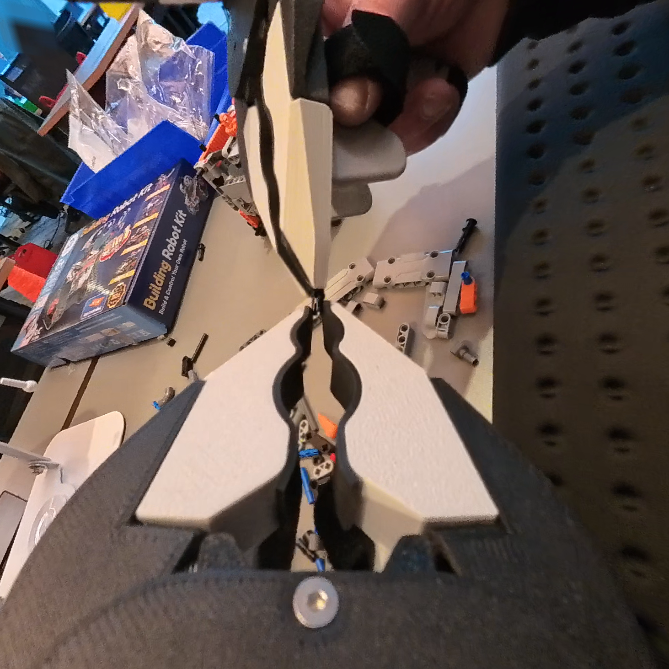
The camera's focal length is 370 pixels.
Q1. What's the camera depth reading for the spot at pixel (319, 45)? Measure in inches.
A1. 5.3 inches

Q2. Which is more close to camera, the spot at pixel (668, 413) or the spot at pixel (30, 250)?
A2. the spot at pixel (668, 413)

Q3. Which one is closer up, the spot at pixel (414, 185) or the spot at pixel (437, 389)?
A3. the spot at pixel (437, 389)

Q4. Estimate the distance that separates the spot at pixel (182, 394) and the spot at pixel (668, 413). Measure in inches.
A4. 7.0 inches

Q5. How much more remote from the camera is the spot at pixel (587, 35) than the spot at pixel (182, 394)? Measure in inches.
A5. 6.6 inches

Q6. From the spot at pixel (587, 35), how far is the spot at pixel (437, 389)? Measure in inches.
A6. 11.7 inches

